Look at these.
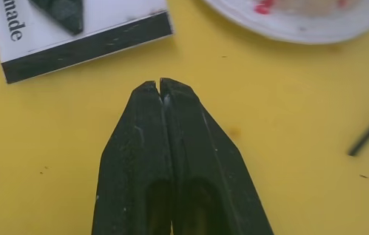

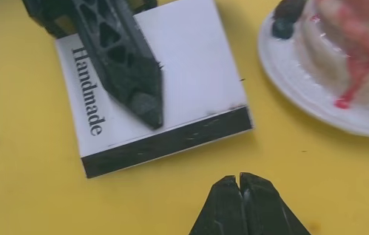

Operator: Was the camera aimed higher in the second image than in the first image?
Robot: yes
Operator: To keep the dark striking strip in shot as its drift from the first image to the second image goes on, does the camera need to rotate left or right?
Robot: right
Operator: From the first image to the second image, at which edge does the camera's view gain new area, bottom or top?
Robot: top
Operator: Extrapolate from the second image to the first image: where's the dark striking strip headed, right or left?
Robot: left
